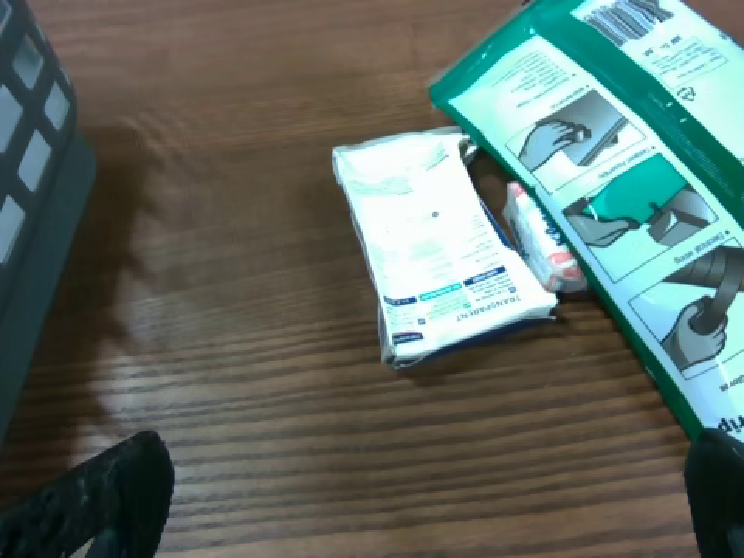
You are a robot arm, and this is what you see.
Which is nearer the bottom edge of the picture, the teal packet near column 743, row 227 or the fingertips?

the fingertips

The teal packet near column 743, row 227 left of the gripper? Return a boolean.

false

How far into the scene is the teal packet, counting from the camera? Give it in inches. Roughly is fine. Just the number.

8

